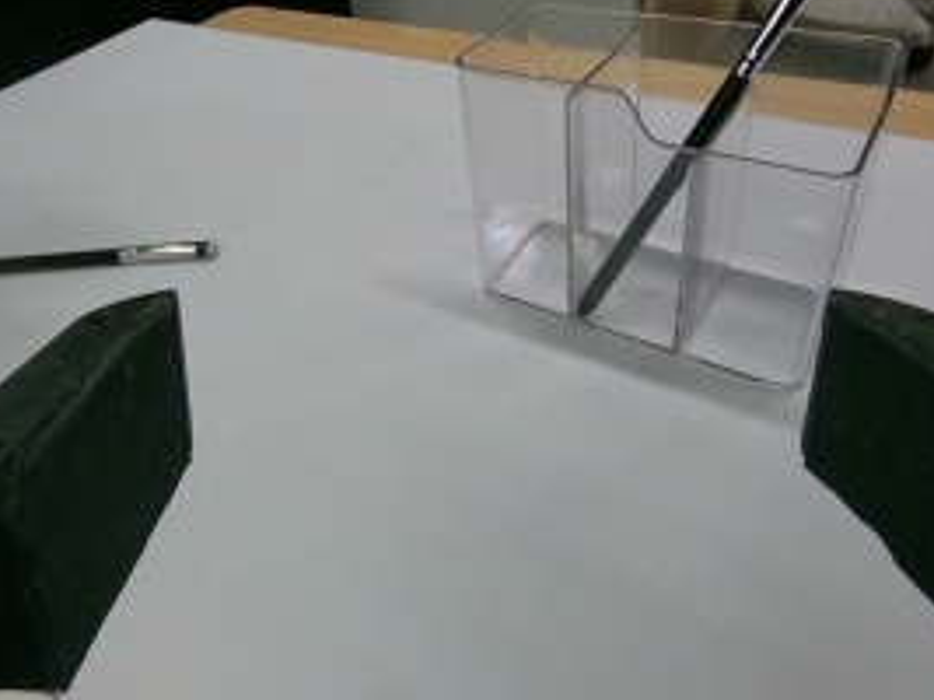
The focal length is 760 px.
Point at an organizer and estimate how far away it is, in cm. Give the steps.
Pixel: (547, 110)
Endpoints: (464, 106), (853, 219)
Span in the image = √((853 - 464)² + (219 - 106)²) = 405 px
Physical span ≈ 12.5 cm
Depth = focal length · physical span / span in the image = 760 · 12.5 / 405 = 23.5 cm
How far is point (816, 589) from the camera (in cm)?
20.2
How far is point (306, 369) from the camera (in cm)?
29.6
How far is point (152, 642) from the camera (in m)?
0.215
